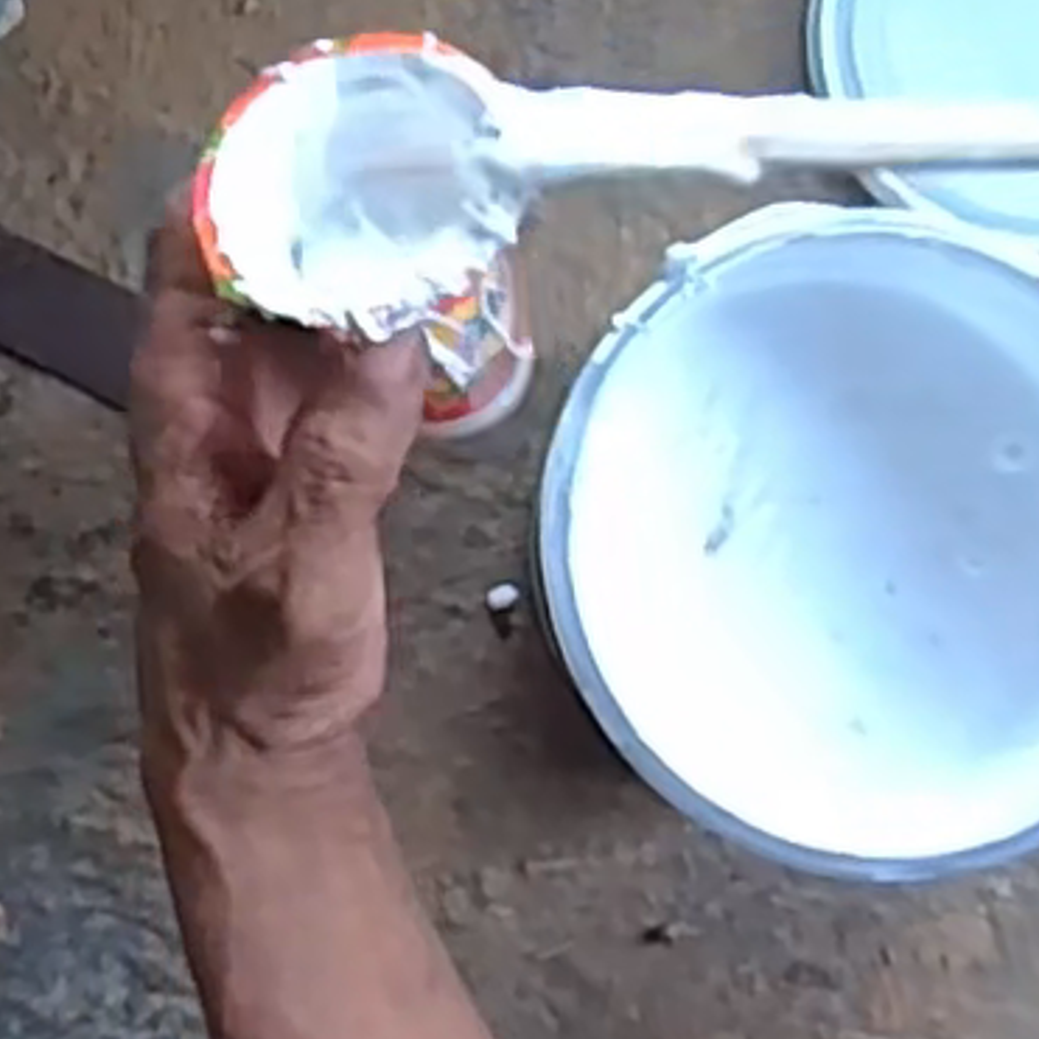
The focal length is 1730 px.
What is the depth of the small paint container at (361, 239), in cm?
39.0
